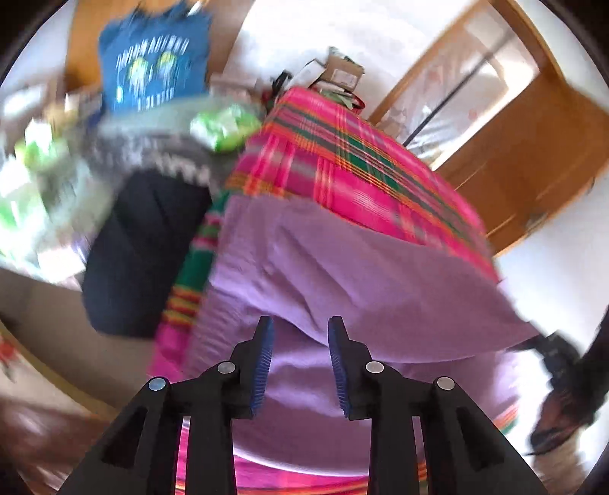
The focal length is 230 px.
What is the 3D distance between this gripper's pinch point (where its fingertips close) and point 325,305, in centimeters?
3.6

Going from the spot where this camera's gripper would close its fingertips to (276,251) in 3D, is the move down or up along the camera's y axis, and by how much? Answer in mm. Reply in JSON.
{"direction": "up", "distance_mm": 42}

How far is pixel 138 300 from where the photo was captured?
22.2 cm

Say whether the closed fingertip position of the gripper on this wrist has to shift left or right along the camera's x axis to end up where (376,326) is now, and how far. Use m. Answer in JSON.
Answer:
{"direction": "right", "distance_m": 0.057}

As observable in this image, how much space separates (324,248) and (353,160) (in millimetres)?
259

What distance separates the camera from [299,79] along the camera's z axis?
0.944m

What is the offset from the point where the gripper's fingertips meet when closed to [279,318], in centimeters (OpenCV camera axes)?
(-1.7, 0.5, 3.3)

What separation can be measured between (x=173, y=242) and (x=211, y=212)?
0.332 feet

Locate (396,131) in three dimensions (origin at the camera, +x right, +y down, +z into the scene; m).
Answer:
(0.713, -1.002, 1.500)

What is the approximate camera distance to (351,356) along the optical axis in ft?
0.280

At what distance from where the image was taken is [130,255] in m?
0.225

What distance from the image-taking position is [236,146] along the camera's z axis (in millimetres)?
416

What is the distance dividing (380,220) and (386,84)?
4.112 ft

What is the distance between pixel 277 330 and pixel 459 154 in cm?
202.9

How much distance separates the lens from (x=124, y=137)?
1.038ft

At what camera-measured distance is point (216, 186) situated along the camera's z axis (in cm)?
36.6

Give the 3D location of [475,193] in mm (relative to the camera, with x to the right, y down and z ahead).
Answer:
(1153, -457, 1215)

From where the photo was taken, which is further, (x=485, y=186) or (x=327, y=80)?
(x=485, y=186)

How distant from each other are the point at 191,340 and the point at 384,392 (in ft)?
0.399

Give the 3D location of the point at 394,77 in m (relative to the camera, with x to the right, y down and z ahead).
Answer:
(0.520, -1.059, 0.961)

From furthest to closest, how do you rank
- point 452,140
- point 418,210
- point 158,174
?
point 452,140, point 418,210, point 158,174

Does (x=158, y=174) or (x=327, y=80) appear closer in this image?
(x=158, y=174)

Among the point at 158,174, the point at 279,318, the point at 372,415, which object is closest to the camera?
the point at 372,415

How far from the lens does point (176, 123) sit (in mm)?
391

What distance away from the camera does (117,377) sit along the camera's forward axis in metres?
0.203

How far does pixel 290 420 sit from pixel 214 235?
0.157 meters

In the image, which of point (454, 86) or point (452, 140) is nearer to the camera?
point (454, 86)
